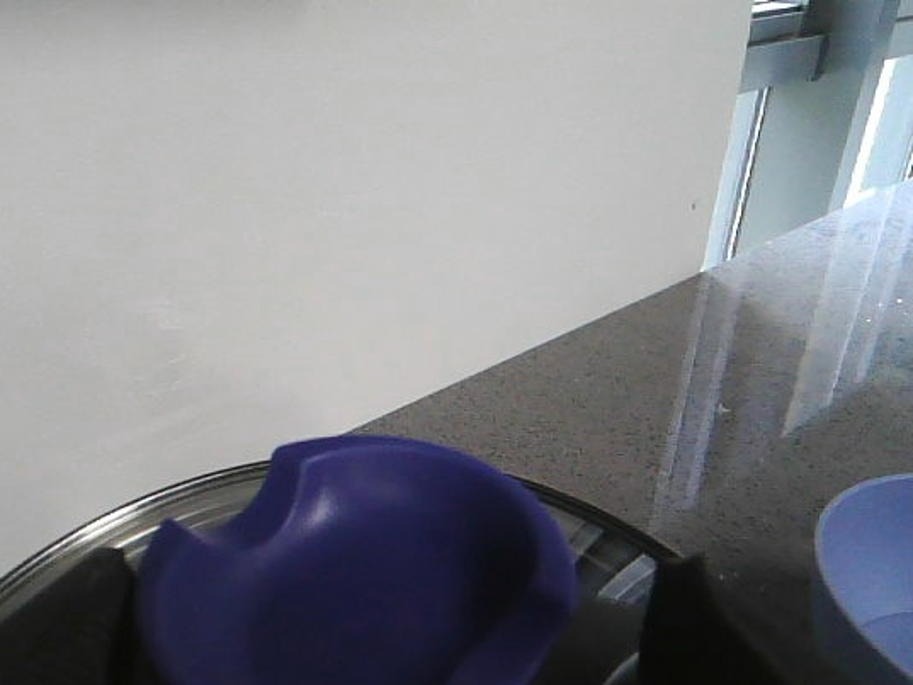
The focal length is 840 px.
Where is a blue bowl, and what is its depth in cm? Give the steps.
Position in the image: (368, 616)
Edges: (138, 600), (575, 600)
Size in pixels = 575 − 138 = 437 px
Physical size ≈ 6.0 cm
Distance from the camera = focal length × physical size ÷ size in pixels = 840 × 6.0 ÷ 437 = 11.5 cm
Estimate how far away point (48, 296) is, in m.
0.345
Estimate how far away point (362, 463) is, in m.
0.141
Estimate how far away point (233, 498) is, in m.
0.198
